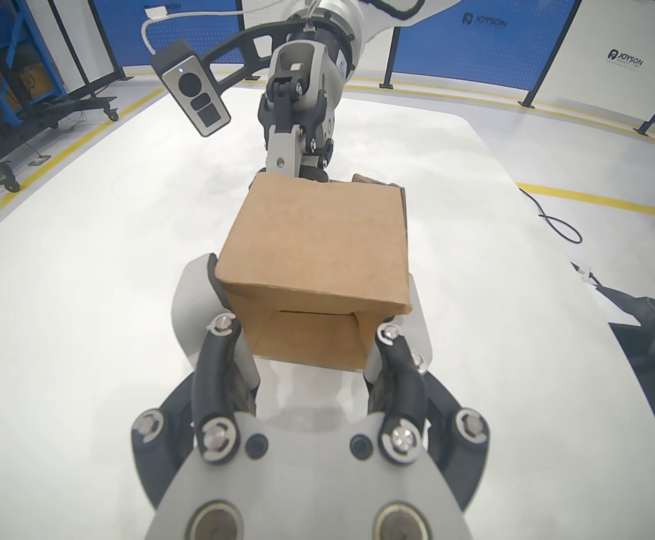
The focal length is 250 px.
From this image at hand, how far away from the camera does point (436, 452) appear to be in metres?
0.069

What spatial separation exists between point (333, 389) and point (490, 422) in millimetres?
99

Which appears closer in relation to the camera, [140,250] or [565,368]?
[565,368]

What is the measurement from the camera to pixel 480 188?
0.311 m

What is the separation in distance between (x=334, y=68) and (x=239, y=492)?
240 mm

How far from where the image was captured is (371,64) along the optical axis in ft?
7.780

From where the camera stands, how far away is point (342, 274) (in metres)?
0.103

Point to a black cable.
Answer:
[558, 225]

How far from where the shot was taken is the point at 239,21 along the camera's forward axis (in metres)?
2.119

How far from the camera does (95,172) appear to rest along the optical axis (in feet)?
0.929

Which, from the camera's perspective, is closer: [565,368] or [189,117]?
[565,368]

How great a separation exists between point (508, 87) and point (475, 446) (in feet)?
11.839

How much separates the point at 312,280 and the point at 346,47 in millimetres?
211

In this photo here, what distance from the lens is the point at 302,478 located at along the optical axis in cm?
5.2

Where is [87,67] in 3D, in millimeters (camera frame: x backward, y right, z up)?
(-2171, -2258, 2077)

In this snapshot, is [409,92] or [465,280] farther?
[409,92]

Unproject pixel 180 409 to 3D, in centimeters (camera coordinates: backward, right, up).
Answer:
(-7.8, -4.3, -4.4)

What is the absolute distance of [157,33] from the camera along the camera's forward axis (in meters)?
2.240
